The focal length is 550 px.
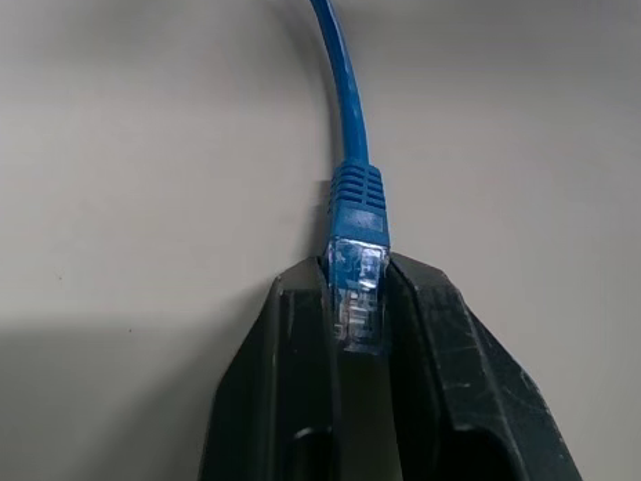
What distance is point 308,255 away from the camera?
0.105 metres

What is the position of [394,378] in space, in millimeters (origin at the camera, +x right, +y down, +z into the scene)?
(11, 20, 81)

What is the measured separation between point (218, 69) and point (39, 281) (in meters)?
0.063

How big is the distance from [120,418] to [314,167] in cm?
6.1

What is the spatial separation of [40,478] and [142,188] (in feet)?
0.177

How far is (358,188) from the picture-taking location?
0.102m

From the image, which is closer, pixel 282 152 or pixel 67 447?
pixel 67 447

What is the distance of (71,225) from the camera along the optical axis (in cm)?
10.1

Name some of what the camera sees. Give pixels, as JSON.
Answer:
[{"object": "blue cable", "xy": [341, 78]}]

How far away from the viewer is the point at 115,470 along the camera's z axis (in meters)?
0.081

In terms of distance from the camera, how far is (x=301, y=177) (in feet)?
0.374

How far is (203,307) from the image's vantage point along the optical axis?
0.096 m

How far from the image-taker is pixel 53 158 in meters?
0.108

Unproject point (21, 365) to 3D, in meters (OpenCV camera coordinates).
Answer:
(-0.048, 0.020, 0.087)

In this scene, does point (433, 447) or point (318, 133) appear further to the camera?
point (318, 133)

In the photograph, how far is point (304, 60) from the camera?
0.134 metres

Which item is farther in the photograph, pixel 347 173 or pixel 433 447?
pixel 347 173

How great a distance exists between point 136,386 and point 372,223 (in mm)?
48
